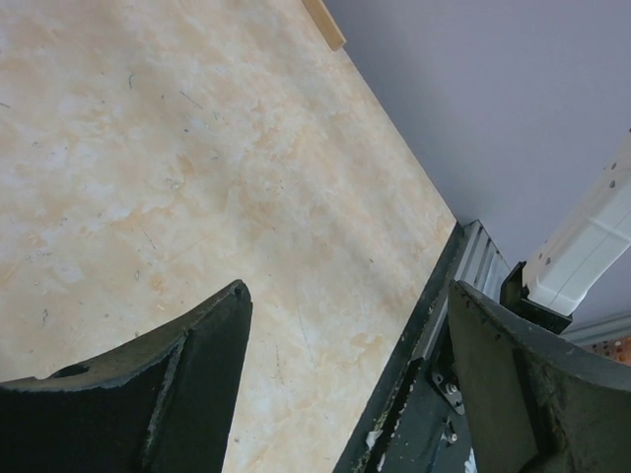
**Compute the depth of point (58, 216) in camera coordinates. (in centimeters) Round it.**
29

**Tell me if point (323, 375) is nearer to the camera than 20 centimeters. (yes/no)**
no

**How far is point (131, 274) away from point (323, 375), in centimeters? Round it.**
19

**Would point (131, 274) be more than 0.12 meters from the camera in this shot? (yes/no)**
yes

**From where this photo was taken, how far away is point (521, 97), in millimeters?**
668

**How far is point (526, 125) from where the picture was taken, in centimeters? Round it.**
68

